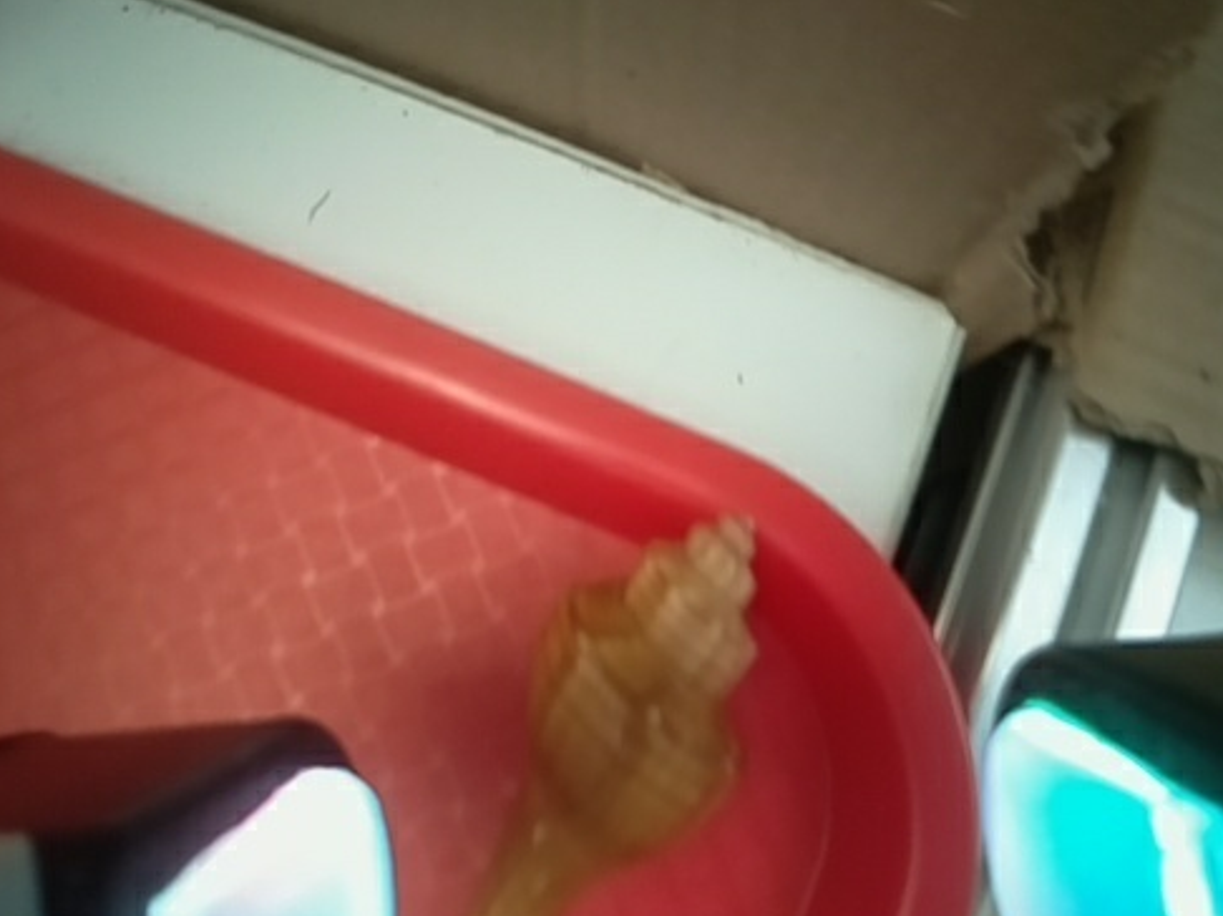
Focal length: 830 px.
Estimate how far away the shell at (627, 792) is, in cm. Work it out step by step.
Real size ≈ 2.4 cm
Edge pixels: (537, 765), (703, 815)
Size in the image = sqrt((703 - 537)^2 + (815 - 765)^2) = 173 px
Depth = focal length * real size / size in the image = 830 * 2.4 / 173 = 11.5 cm
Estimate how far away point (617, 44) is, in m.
0.115
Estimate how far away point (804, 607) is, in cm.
12.1
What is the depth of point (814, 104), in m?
0.113
